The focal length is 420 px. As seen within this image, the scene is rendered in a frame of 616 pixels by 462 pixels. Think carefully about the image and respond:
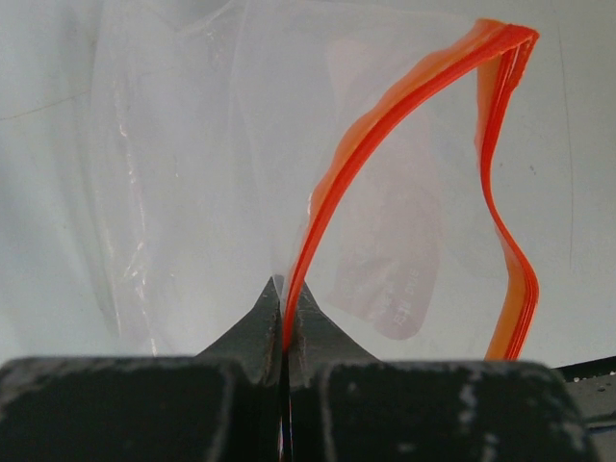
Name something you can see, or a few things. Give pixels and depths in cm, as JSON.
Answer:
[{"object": "zip-top bag", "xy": [170, 192], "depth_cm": 31.1}]

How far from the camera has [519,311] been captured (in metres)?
0.359

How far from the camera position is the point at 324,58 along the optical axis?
293 millimetres

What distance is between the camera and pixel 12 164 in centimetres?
29.7

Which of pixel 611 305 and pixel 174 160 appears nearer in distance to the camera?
pixel 174 160

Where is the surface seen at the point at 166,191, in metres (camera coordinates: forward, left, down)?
(0.311, 0.107, -0.030)

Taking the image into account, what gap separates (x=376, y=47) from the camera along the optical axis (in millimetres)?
294

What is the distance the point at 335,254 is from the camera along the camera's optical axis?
0.332 meters

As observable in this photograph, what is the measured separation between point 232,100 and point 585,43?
257mm

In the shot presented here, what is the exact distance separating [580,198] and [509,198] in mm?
58

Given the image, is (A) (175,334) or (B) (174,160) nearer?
(B) (174,160)

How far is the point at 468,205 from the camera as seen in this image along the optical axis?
12.98 inches

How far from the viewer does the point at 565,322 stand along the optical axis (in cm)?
36.5

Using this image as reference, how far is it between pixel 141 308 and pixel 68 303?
59mm

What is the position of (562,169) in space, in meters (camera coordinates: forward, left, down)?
(0.327, -0.197, -0.048)

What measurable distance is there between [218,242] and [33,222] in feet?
0.468

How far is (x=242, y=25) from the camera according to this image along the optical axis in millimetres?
283

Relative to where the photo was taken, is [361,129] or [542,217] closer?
[361,129]
